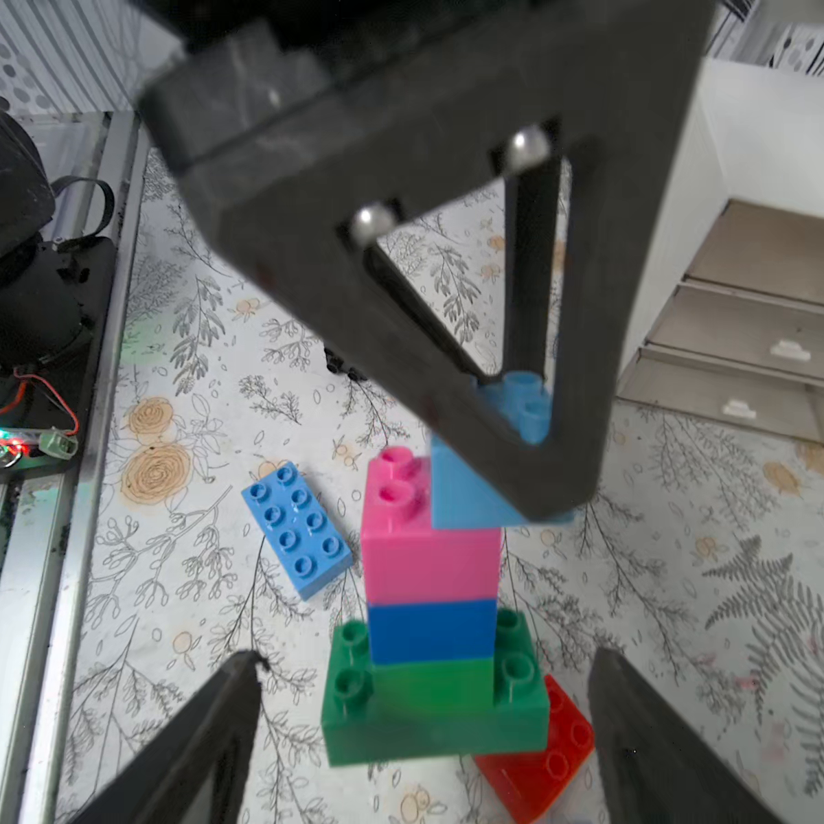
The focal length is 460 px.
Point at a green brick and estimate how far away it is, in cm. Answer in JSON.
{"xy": [428, 688], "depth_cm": 12.3}
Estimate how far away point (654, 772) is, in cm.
7.1
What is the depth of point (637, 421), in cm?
32.4
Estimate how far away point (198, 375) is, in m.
0.320
